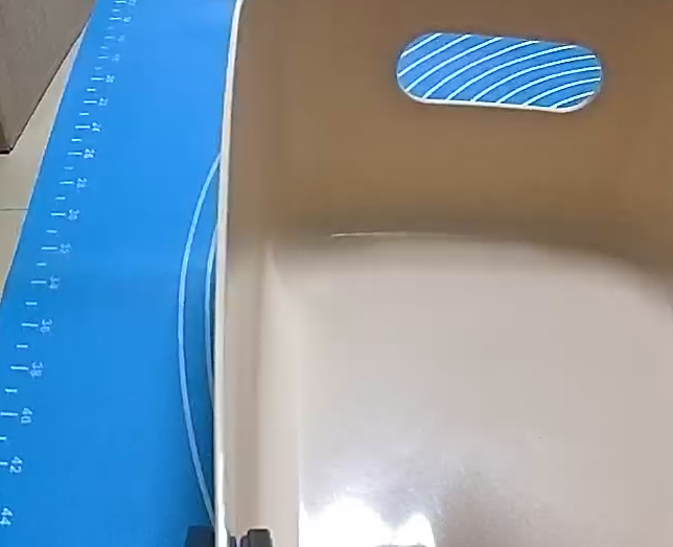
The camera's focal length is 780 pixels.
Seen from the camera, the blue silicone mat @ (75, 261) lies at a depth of 12.0 inches.
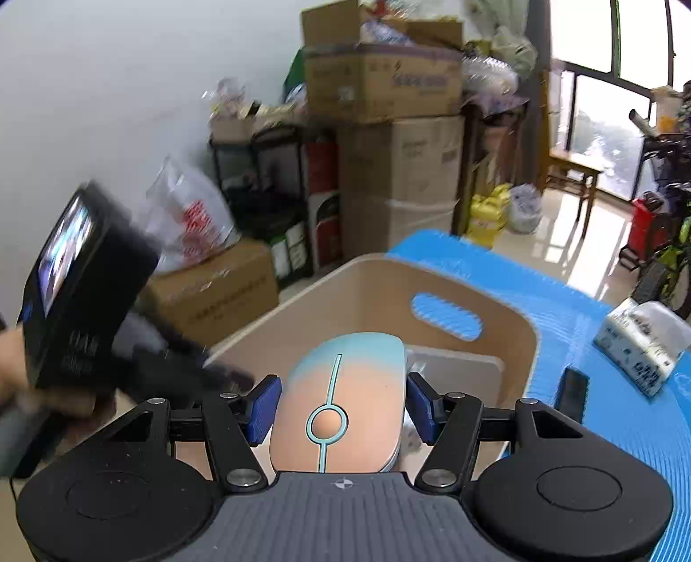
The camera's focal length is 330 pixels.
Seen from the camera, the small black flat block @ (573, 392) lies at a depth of 11.8 inches.
